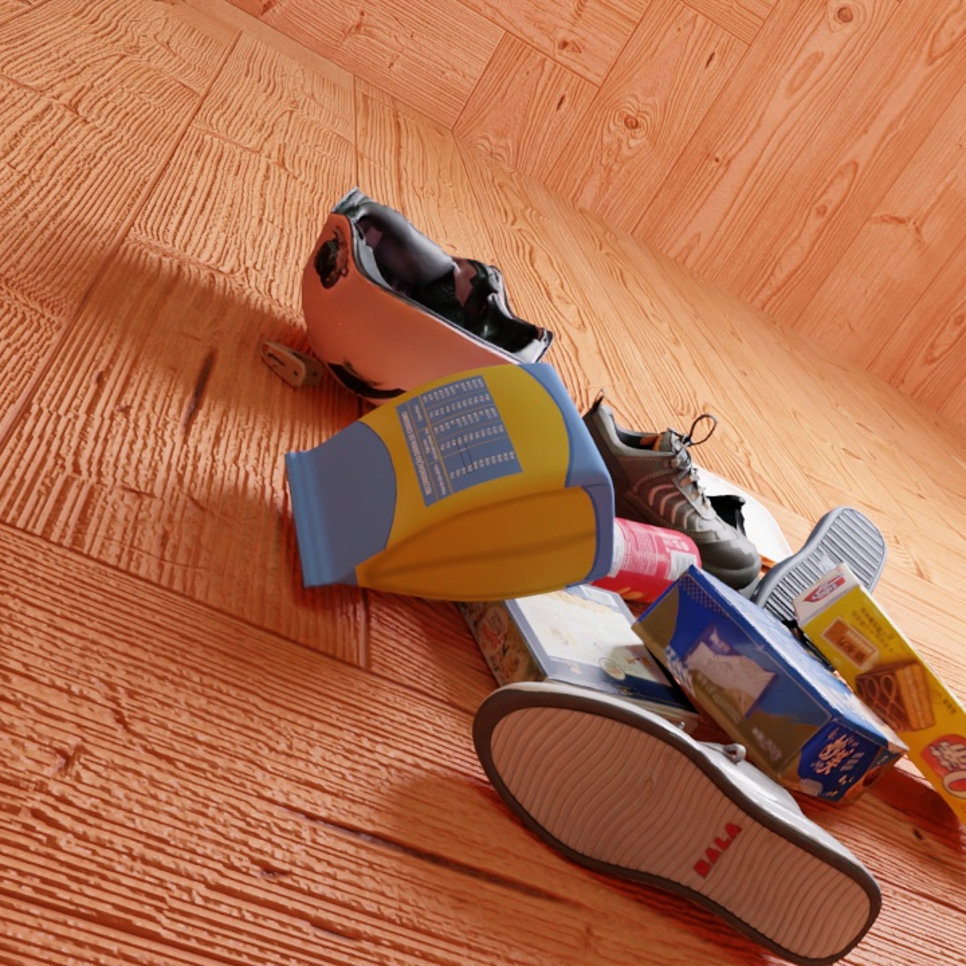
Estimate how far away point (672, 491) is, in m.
1.105
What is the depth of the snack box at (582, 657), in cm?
88.2
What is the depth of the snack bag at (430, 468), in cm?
84.8
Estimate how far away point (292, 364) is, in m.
1.074
